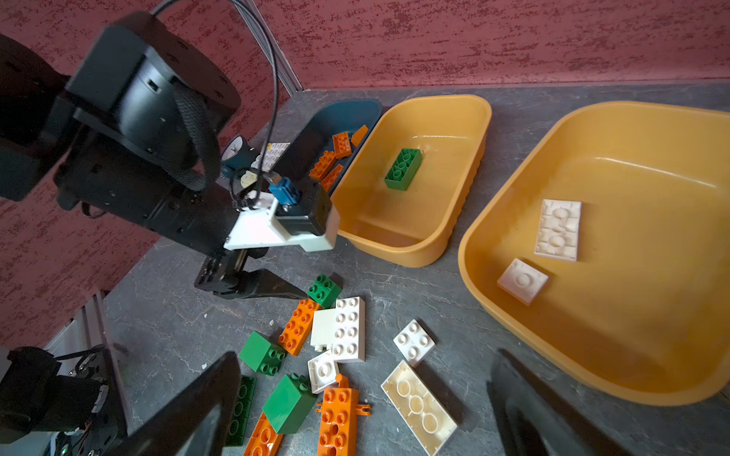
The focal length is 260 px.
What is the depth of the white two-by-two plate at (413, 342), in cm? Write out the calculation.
Real size ≈ 3.3 cm
Edges: (402, 354), (425, 331)
Size in pixels = √((425 − 402)² + (354 − 331)²) = 33 px
Distance = focal length × real size / size in pixels = 260 × 3.3 / 33 = 26.0 cm
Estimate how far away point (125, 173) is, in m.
0.18
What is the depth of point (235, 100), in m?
0.19
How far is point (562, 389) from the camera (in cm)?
21.0
